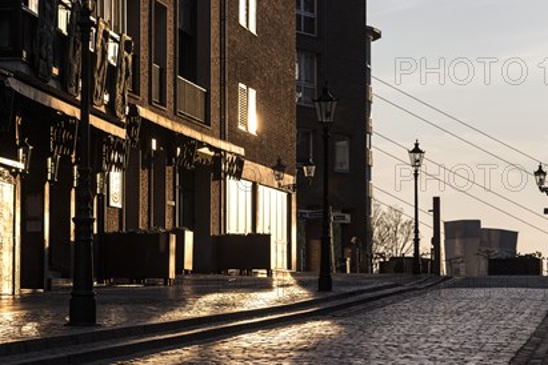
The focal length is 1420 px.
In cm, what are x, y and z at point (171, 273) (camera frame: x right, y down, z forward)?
(-219, 194, 3019)

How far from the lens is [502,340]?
16.2 m

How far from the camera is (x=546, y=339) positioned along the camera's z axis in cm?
1675

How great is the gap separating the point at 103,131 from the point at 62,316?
1069 centimetres

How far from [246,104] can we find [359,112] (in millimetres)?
25888

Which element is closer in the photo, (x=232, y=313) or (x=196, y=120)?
(x=232, y=313)

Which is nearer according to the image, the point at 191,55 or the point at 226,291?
the point at 226,291

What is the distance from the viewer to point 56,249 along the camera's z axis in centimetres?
2843

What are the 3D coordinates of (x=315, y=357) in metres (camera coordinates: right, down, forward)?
(0.39, 1.66, 13.46)

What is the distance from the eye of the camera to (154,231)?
97.4 ft

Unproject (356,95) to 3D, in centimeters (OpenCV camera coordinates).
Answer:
(406, -429, 7004)

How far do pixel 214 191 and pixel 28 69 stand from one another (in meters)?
17.1

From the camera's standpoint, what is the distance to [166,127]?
33.7 metres

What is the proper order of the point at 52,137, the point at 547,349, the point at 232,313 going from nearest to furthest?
the point at 547,349
the point at 232,313
the point at 52,137

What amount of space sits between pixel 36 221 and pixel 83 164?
1160 cm

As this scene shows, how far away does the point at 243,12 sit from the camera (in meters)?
44.5

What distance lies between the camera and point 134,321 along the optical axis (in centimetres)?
1650

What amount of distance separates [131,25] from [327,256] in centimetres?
844

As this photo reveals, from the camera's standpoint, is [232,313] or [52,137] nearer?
[232,313]

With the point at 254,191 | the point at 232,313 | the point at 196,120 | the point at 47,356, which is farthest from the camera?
the point at 254,191

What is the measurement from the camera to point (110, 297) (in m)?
23.8

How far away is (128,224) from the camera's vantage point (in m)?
32.6

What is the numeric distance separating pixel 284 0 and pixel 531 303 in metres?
27.1
